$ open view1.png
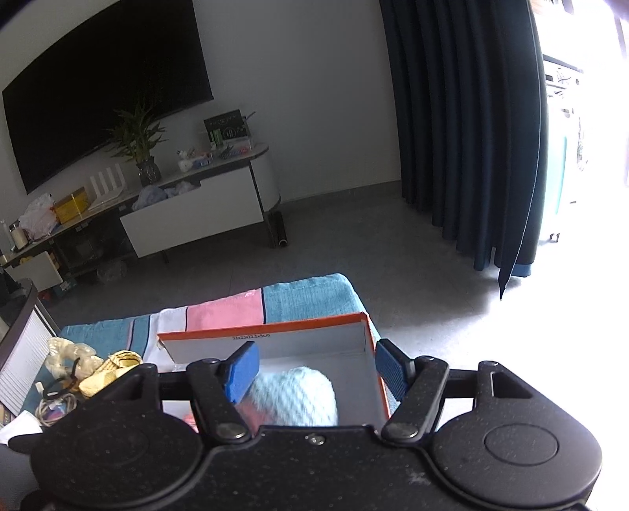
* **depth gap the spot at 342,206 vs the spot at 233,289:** 17 in
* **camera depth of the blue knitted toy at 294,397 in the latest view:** 7 in
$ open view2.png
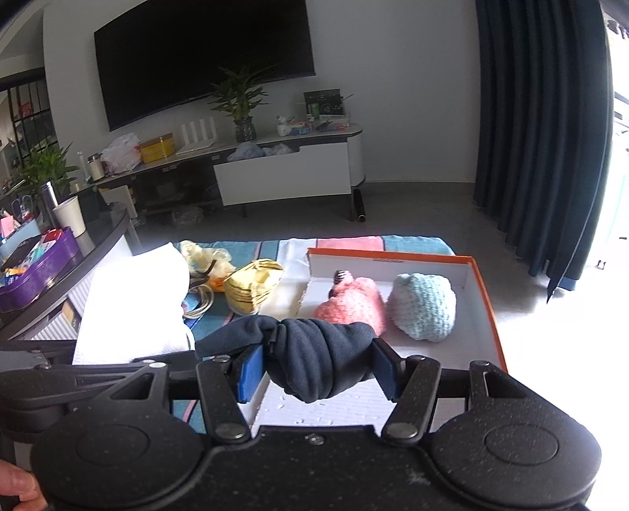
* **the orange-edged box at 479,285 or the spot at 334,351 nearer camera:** the spot at 334,351
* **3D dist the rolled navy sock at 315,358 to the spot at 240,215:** 64 in
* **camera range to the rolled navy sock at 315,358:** 5 in
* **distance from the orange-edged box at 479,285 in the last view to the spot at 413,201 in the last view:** 53 in
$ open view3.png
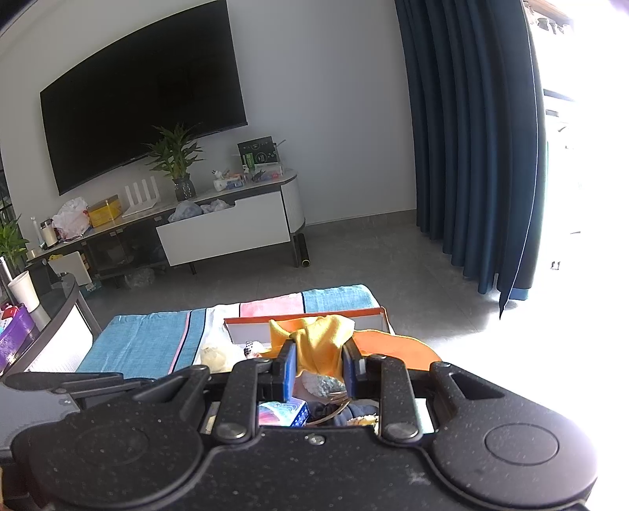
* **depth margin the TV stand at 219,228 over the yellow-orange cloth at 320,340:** 43 in
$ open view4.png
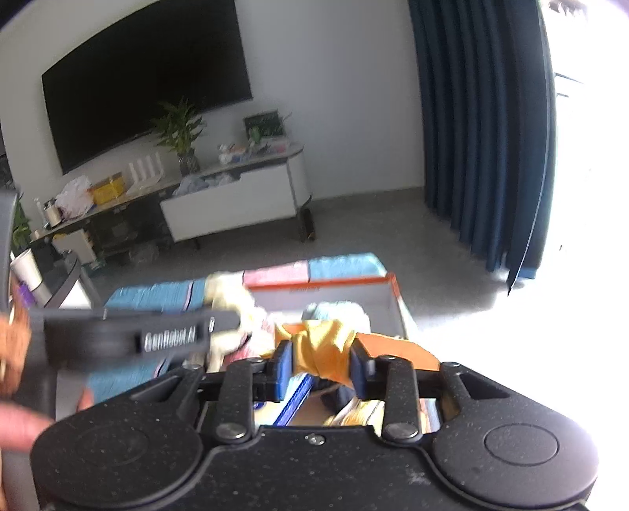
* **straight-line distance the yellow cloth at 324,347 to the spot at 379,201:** 65 in
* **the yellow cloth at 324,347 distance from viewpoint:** 5 in
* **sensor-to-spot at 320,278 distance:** 19 in
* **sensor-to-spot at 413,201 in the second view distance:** 61 in
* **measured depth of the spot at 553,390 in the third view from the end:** 23 in
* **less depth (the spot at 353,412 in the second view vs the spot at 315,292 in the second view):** the spot at 353,412 in the second view
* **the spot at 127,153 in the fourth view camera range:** 54 in
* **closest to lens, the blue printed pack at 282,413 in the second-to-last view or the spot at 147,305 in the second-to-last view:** the blue printed pack at 282,413 in the second-to-last view
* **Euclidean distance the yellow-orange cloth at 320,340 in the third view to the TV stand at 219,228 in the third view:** 47 in
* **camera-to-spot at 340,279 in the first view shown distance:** 16 in
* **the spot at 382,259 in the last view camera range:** 47 in
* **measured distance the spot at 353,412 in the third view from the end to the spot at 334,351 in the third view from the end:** 6 in
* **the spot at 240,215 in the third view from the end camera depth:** 64 in
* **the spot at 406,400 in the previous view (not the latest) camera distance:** 3 in
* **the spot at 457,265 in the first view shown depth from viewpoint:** 39 in
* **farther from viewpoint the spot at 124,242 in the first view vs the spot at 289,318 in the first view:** the spot at 124,242 in the first view
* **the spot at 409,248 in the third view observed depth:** 57 in
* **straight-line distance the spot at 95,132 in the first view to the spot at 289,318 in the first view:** 61 in
